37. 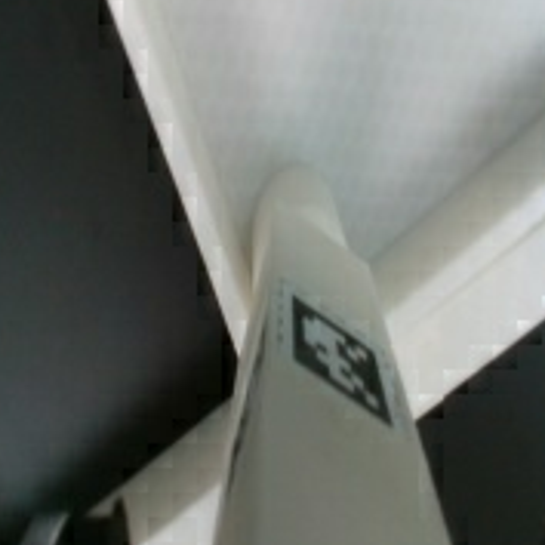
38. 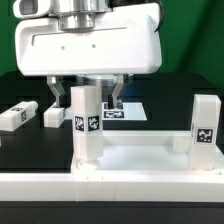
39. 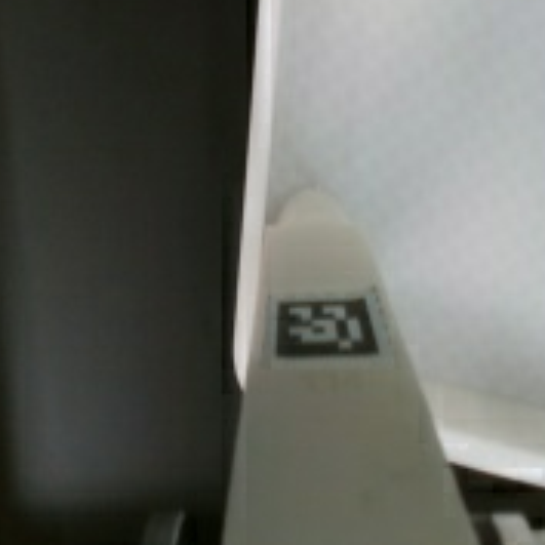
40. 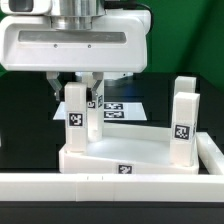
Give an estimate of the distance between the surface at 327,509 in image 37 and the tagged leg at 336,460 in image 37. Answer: Close to 0.9 centimetres.
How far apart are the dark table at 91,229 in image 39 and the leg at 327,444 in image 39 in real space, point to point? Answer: I get 14.8 centimetres.
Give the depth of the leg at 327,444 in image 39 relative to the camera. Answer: The leg at 327,444 in image 39 sits about 6.4 centimetres away.
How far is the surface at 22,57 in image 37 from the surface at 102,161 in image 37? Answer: Straight line: 3.1 centimetres.
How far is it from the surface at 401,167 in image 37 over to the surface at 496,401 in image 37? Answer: About 8.1 centimetres, straight-line.
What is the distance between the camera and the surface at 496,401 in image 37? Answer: Estimated at 21.1 centimetres.
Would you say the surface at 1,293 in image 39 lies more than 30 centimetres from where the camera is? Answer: No
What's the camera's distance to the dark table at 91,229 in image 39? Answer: Close to 18.9 centimetres.
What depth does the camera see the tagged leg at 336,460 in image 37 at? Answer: Estimated at 7.6 centimetres.
